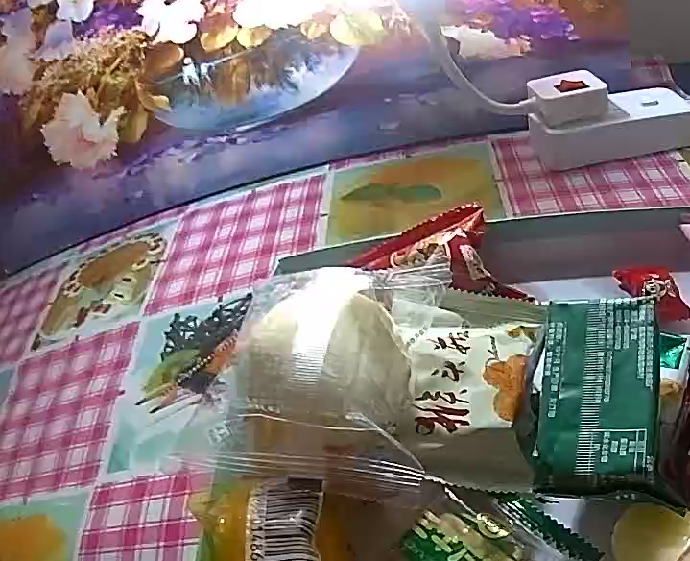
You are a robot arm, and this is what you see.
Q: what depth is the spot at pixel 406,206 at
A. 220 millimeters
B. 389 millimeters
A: B
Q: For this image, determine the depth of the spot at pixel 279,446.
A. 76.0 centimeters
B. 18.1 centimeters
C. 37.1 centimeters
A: B
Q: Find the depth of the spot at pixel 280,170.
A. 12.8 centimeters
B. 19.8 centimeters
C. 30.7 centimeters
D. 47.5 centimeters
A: D
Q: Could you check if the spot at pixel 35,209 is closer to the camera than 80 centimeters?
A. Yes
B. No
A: A
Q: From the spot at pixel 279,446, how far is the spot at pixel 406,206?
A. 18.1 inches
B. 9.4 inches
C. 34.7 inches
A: B
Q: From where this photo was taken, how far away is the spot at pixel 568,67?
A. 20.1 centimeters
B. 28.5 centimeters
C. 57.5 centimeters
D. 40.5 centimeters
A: D
